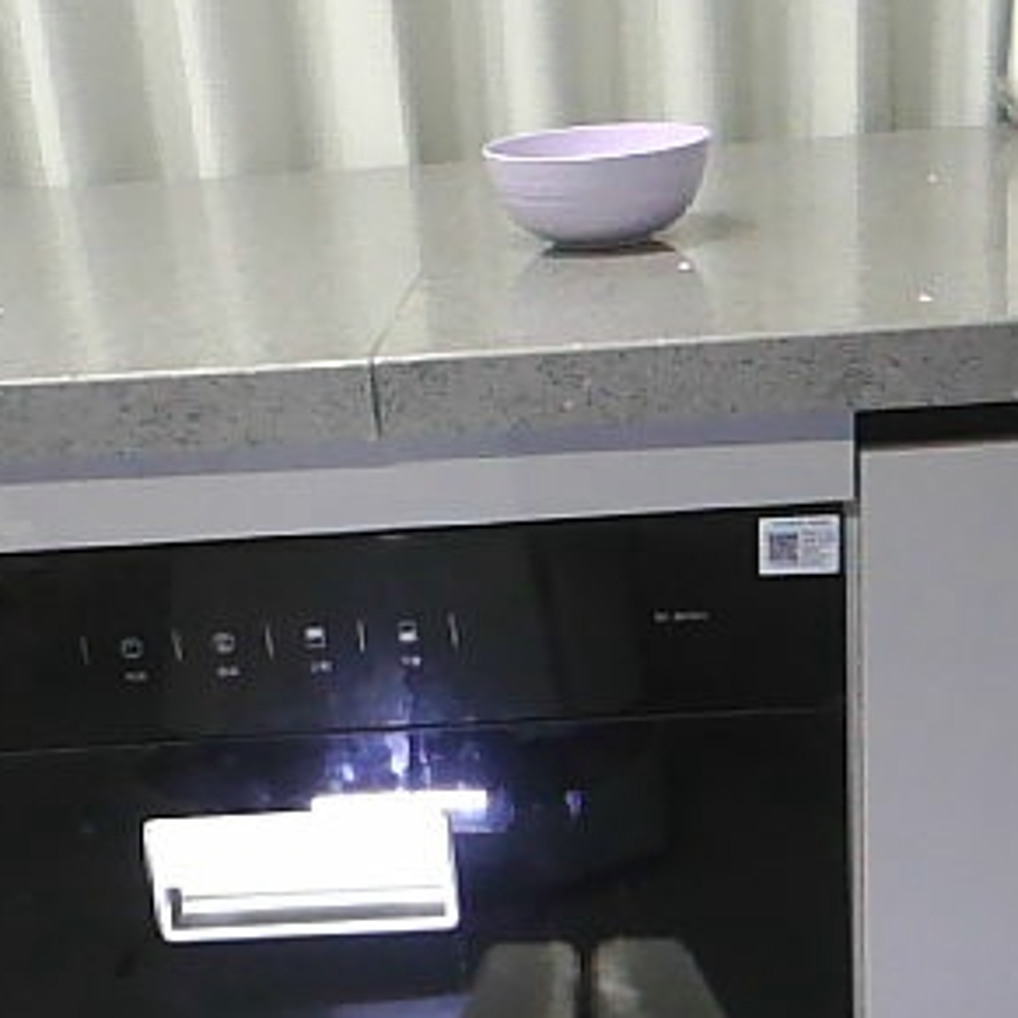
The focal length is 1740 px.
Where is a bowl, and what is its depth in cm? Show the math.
Position in the image: (585, 187)
Edges: (495, 185), (697, 185)
Apparent size = 697 - 495 = 202 px
Real size ≈ 11.5 cm
Depth = focal length × real size / apparent size = 1740 × 11.5 / 202 = 99.1 cm
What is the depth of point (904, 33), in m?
1.379
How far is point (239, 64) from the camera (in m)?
1.386
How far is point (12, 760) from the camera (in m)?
0.908
